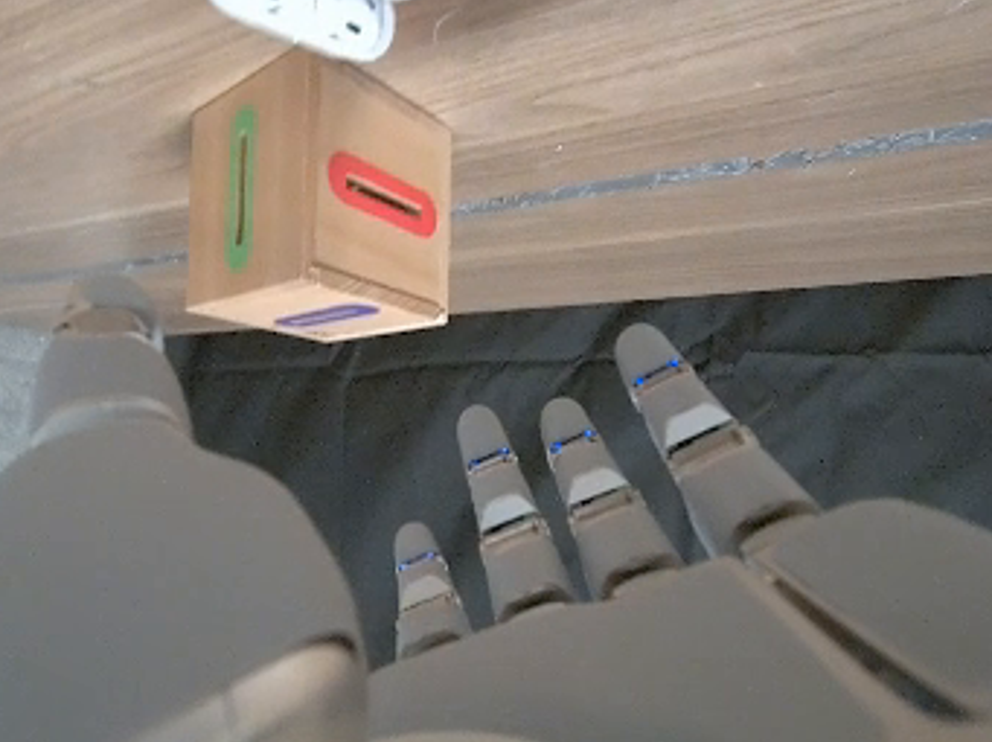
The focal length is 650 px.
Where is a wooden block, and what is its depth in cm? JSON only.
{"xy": [315, 149], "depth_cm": 25.4}
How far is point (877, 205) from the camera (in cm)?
37.9
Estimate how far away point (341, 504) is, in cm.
76.4
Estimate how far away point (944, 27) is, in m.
0.231
